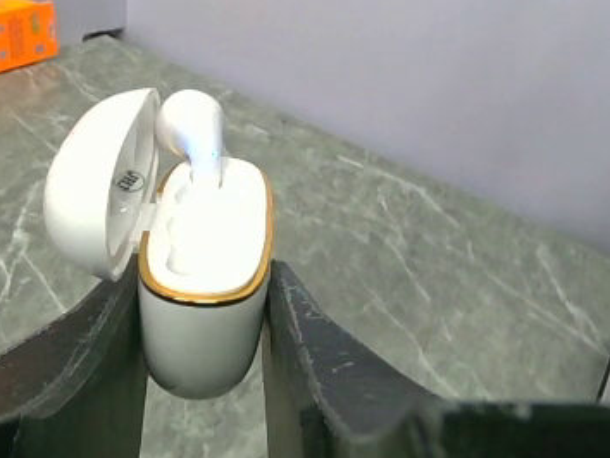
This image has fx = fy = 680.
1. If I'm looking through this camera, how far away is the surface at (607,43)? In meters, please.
Approximately 0.643 meters
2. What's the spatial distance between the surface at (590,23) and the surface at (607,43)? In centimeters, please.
Approximately 2.5 centimeters
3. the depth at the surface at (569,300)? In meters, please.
Approximately 0.614 meters
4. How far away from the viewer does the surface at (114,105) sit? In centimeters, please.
Approximately 12.6 centimeters
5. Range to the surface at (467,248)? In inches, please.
Approximately 25.5 inches
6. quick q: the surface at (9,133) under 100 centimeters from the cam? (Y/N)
Y
